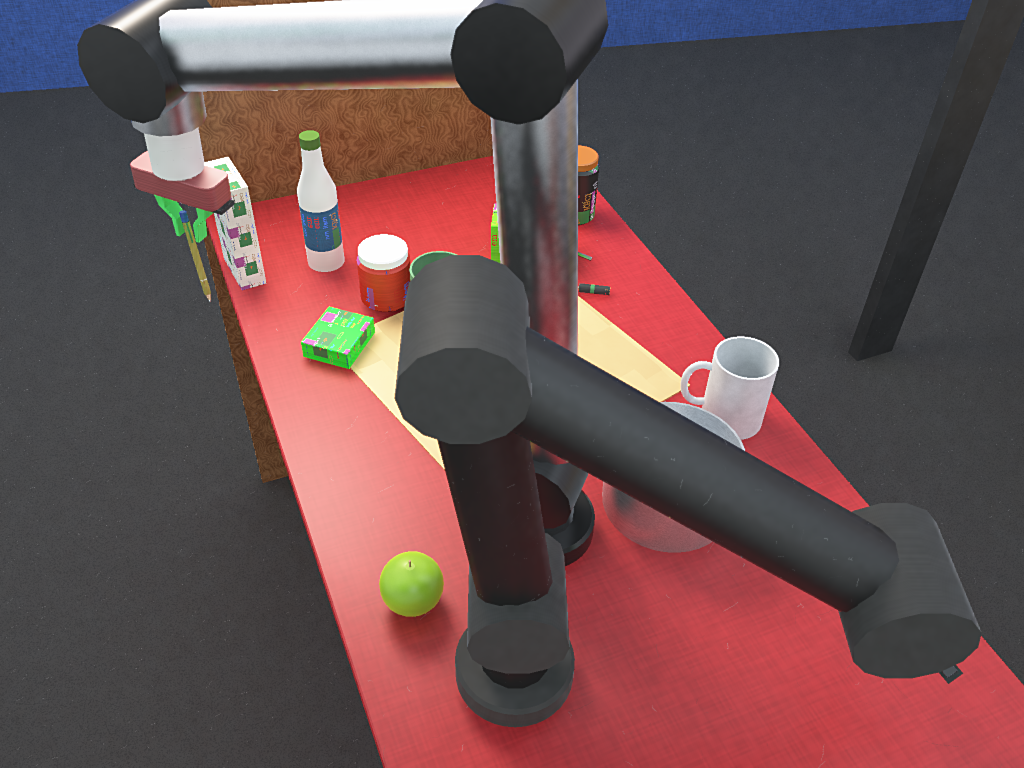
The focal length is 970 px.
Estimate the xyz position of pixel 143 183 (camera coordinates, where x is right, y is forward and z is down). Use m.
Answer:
(-0.397, 1.041, -0.216)

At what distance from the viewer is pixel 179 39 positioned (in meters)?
0.885

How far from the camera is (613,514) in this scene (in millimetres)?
1203

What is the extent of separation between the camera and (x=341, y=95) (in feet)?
5.411

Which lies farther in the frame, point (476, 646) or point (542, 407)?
point (476, 646)

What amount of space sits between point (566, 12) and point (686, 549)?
2.238 feet

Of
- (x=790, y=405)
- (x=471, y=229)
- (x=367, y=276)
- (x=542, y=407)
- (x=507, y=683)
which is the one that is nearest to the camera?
(x=542, y=407)

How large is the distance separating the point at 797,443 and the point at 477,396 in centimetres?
76.0

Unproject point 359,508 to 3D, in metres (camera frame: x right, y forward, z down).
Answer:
(-0.194, 1.226, 0.158)

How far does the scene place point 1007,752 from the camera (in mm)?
1011

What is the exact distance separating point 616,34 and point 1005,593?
264.3 cm

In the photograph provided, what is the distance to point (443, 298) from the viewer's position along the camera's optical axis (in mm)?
701

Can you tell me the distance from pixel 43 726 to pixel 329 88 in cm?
144.4

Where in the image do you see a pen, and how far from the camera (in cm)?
(195, 253), 110.7 cm

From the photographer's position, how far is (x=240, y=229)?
146.6cm

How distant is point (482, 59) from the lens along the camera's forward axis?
752mm

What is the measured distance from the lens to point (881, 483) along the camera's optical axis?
2.231m

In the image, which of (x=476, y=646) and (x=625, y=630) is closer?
(x=476, y=646)
